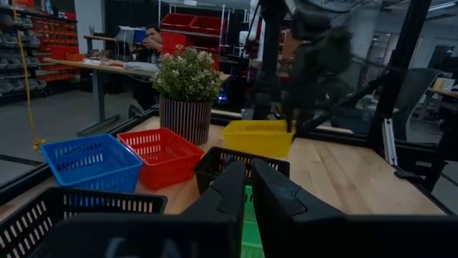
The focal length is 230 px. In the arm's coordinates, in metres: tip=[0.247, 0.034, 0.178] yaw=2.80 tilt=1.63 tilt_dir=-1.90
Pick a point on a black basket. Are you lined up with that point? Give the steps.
Black basket: pixel (61, 203)
Spot straight below the gripper: below the picture
Gap right in the picture ~ -0.211 m
Gap up in the picture ~ 0.155 m
Picture right, in the arm's axes = (cos(yaw), sin(yaw)) = (cos(2.80), sin(2.80)) = (-0.942, 0.335)
Picture up, in the arm's axes = (-sin(yaw), cos(yaw)) = (-0.335, -0.942)
Move = gap right * picture right + gap up * picture up = -0.211 * (-0.942, 0.335) + 0.155 * (-0.335, -0.942) = (0.147, -0.217) m
Target = tip + move = (0.247, 0.034) + (0.147, -0.217) = (0.394, -0.183) m
Distance to move = sqrt(0.147**2 + (-0.217)**2) = 0.262 m
Lined up (within 0.02 m)? 0.262 >= 0.02, so no
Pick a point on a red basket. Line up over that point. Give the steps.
Red basket: pixel (170, 165)
Spot straight below the gripper: below the picture
Gap right in the picture ~ -0.103 m
Gap up in the picture ~ 0.285 m
Picture right, in the arm's axes = (cos(yaw), sin(yaw)) = (cos(2.80), sin(2.80)) = (-0.942, 0.335)
Picture up, in the arm's axes = (-sin(yaw), cos(yaw)) = (-0.335, -0.942)
Move = gap right * picture right + gap up * picture up = -0.103 * (-0.942, 0.335) + 0.285 * (-0.335, -0.942) = (0.002, -0.303) m
Target = tip + move = (0.247, 0.034) + (0.002, -0.303) = (0.249, -0.269) m
Distance to move = sqrt(0.002**2 + (-0.303)**2) = 0.303 m
Already lined up (within 0.02 m)? 0.303 >= 0.02, so no
